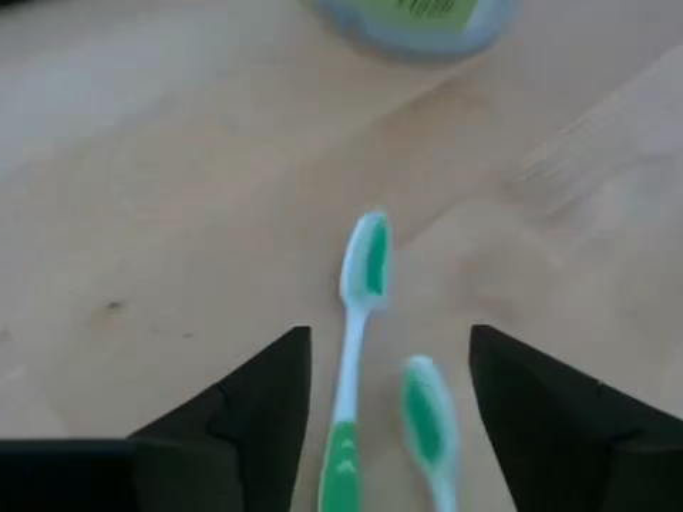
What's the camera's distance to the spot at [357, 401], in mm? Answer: Around 141 millimetres.
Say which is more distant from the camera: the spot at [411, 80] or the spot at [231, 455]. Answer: The spot at [411, 80].
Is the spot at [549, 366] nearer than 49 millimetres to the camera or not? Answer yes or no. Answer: No.
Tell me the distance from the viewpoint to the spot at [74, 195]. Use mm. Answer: Around 150 millimetres.
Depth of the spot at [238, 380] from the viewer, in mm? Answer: Around 76 millimetres.
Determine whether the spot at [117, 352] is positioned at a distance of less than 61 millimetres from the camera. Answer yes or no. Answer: No.
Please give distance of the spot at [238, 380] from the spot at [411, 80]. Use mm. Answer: Around 164 millimetres.
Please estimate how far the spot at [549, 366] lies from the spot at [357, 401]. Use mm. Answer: Around 73 millimetres.
